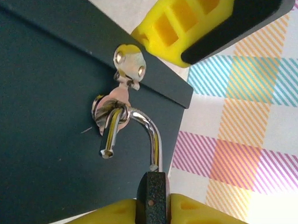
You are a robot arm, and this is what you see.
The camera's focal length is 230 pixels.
<question>Before grasping the small shiny metal hasp plate at (128, 64), what lateral and vertical alignment move is needed?
A. 1 centimeter left, then 5 centimeters down
B. 1 centimeter left, then 5 centimeters up</question>
<answer>B</answer>
